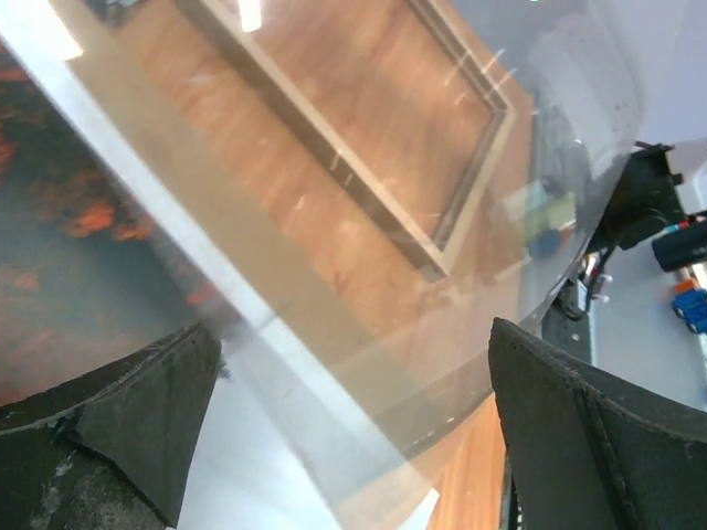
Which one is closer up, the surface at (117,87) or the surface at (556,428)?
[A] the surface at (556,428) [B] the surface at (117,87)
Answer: [A] the surface at (556,428)
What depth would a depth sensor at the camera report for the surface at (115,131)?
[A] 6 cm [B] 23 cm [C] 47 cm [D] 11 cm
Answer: [B] 23 cm
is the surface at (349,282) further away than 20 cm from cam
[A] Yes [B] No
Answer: [A] Yes
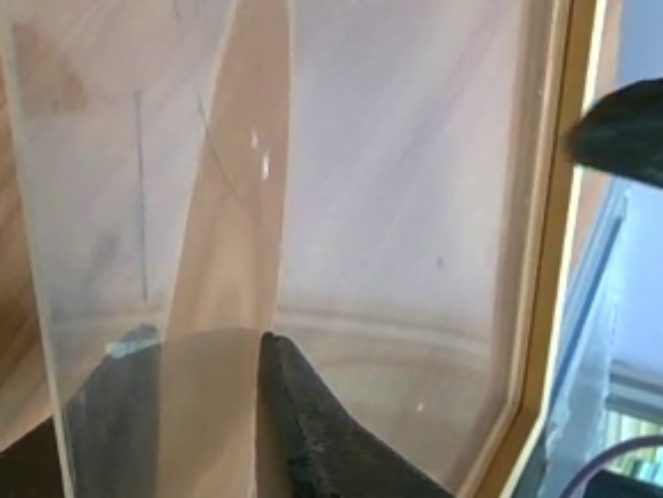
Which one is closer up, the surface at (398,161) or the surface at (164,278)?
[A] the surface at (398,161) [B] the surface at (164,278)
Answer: [B] the surface at (164,278)
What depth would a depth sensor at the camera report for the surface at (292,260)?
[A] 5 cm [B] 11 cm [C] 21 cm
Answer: [C] 21 cm
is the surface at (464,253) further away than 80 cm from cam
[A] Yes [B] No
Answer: [B] No
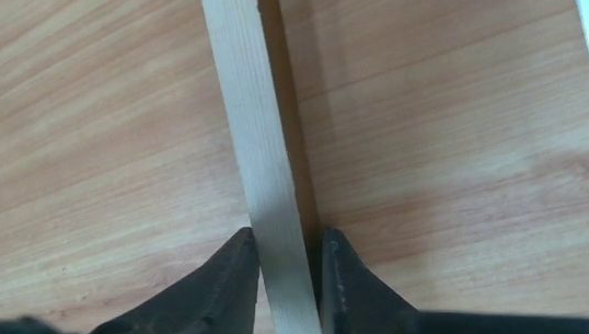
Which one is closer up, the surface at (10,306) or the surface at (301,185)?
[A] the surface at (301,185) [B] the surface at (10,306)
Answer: [A] the surface at (301,185)
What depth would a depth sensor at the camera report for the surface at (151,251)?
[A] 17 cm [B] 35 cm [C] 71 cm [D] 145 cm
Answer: [A] 17 cm
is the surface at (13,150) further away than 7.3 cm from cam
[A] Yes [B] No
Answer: [A] Yes
